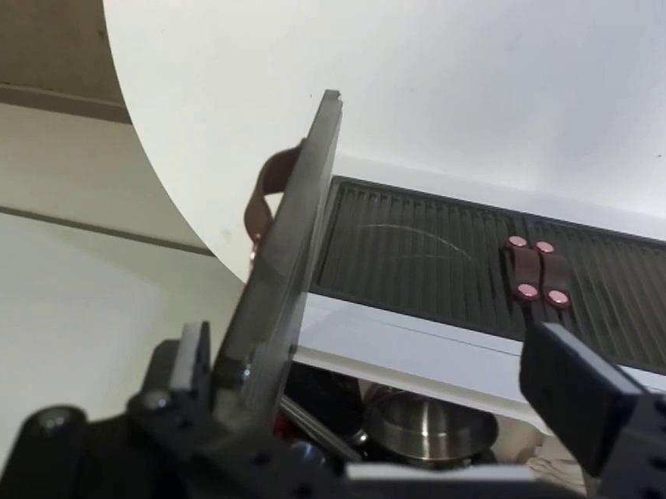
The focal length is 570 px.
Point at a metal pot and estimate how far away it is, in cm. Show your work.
Location: (430, 426)
Endpoints: (363, 416), (490, 449)
Size in the image = √((490 - 363)² + (449 - 416)²) = 131 px
Physical size ≈ 10.3 cm
Depth = focal length · physical size / size in the image = 570 · 10.3 / 131 = 44.8 cm
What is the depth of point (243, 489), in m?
0.09
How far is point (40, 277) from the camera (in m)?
1.01
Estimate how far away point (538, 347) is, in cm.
15.1
